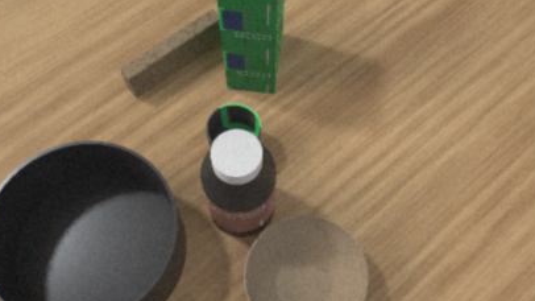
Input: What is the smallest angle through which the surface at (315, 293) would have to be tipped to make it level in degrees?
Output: approx. 0 degrees
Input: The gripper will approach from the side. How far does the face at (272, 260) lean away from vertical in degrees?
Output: approx. 44 degrees
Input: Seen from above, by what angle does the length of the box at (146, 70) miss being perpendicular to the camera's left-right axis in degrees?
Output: approx. 50 degrees
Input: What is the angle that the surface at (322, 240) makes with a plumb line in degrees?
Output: approx. 41 degrees
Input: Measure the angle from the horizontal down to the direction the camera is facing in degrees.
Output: approx. 67 degrees
